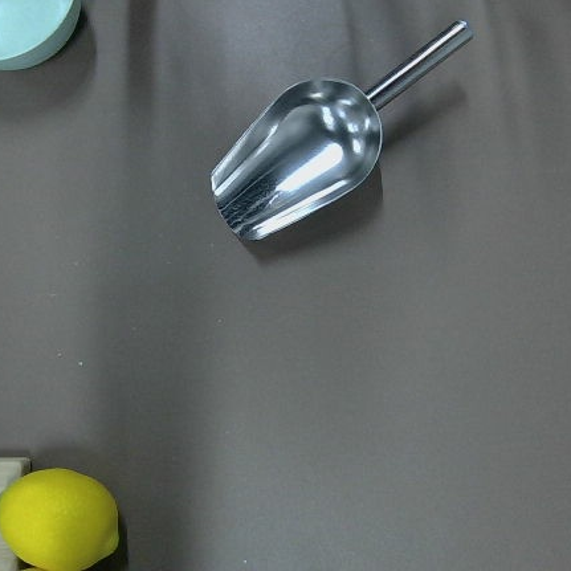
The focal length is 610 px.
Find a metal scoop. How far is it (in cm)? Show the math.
Location: (311, 147)
Endpoints: (306, 83), (378, 155)
Size in pixels = √((378 − 306)² + (155 − 83)²) = 102 px
True size ≈ 8.2 cm
Depth = focal length × true size ÷ size in pixels = 610 × 8.2 ÷ 102 = 49.0 cm
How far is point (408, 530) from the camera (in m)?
0.452
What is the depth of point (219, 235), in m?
0.509
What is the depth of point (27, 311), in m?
0.510
